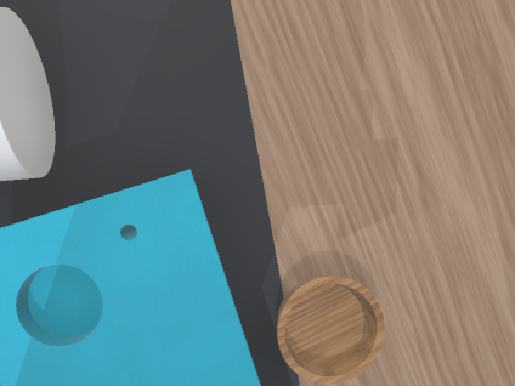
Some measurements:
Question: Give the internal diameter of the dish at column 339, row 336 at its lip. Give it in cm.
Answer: 4.7 cm.

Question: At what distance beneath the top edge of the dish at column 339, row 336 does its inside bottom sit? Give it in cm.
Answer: 1.2 cm.

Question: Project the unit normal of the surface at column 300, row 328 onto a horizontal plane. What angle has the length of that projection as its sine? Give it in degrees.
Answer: 0°.

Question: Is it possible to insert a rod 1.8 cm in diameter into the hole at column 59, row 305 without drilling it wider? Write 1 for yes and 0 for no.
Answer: 1

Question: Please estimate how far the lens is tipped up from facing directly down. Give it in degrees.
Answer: 8°.

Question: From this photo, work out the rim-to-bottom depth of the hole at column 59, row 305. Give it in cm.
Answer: 1.1 cm.

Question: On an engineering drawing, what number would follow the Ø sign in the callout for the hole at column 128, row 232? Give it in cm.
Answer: 0.6 cm.

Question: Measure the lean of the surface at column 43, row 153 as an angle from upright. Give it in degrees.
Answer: 0°.

